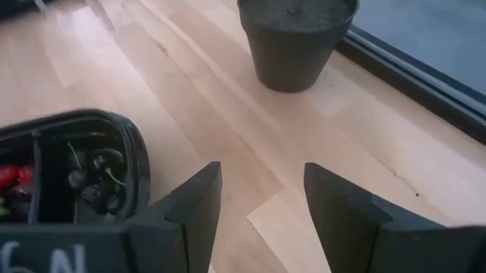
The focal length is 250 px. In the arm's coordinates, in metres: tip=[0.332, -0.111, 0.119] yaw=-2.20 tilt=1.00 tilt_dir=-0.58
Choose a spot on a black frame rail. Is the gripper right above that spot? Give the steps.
Black frame rail: pixel (425, 76)
Where the gripper would land: (267, 247)
Error right in the image ≈ 0.201 m
Error up in the image ≈ 0.183 m
Image right, in the arm's axes = (cos(yaw), sin(yaw)) = (cos(-2.20), sin(-2.20)) = (-0.589, -0.808)
Image up, in the arm's axes = (-sin(yaw), cos(yaw)) = (0.808, -0.589)
Move = error right × image right + error up × image up = 0.201 × (-0.589, -0.808) + 0.183 × (0.808, -0.589) = (0.029, -0.270) m
Target = tip + move = (0.332, -0.111) + (0.029, -0.270) = (0.361, -0.381) m
Length of the move = √(0.029² + (-0.270)²) = 0.272 m
Lined up (within 0.02 m)? 0.272 ≥ 0.02, so no
